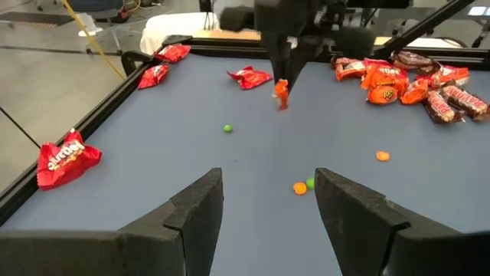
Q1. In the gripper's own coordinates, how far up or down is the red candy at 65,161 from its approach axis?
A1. 82 mm down

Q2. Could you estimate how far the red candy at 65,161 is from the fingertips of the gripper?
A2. 331 mm

